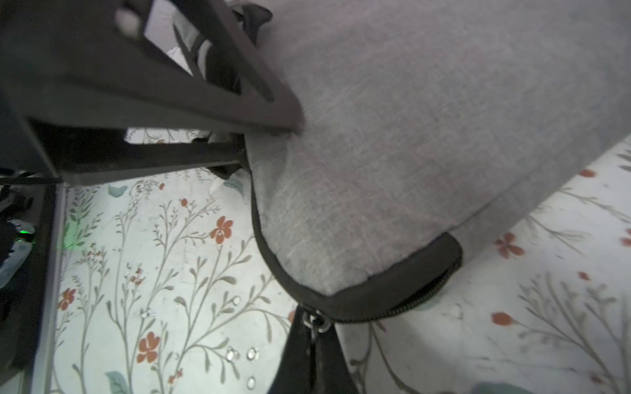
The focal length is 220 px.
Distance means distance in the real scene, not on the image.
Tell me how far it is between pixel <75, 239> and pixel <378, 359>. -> 26.9 centimetres
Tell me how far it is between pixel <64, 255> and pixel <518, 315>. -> 33.0 centimetres
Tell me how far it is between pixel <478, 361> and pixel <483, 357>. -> 0.3 centimetres
